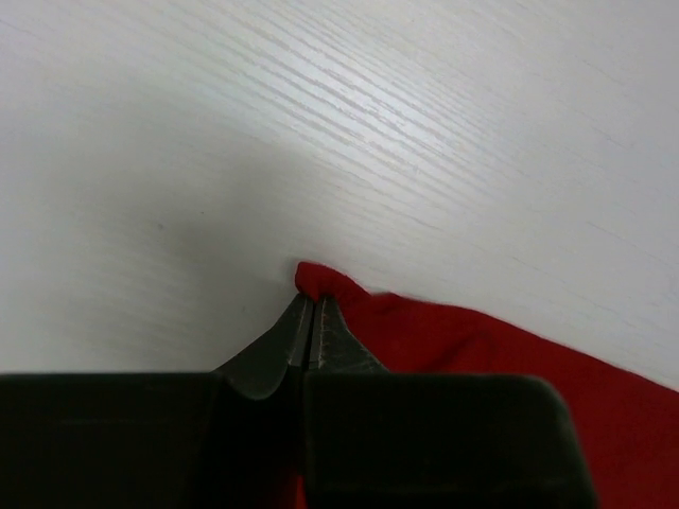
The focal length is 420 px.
### How far away from the viewer does the red cloth located at (x=477, y=351) sit? Answer in cm. Return JSON.
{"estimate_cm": 16.6}

### Seen from the camera, which is farther off, the surface at (x=465, y=294) or the surface at (x=352, y=492)? Return JSON.
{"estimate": "surface at (x=465, y=294)"}

### Give me the range from the camera to the surface at (x=613, y=125). Answer in cm. Return JSON.
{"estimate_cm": 15.2}

### For the log: distance between the surface at (x=613, y=125) and the red cloth located at (x=477, y=351)? Answer in cm. Return JSON.
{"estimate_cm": 9.9}

